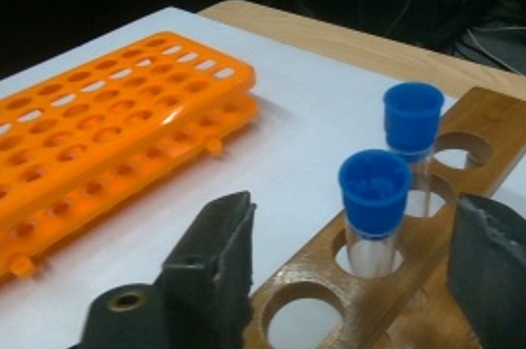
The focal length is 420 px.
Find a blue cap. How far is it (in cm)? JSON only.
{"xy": [375, 173], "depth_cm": 9.8}
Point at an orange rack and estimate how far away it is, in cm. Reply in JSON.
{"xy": [24, 169], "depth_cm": 23.8}
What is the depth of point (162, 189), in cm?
29.0
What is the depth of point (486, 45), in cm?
169.1
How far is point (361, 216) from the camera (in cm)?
9.6
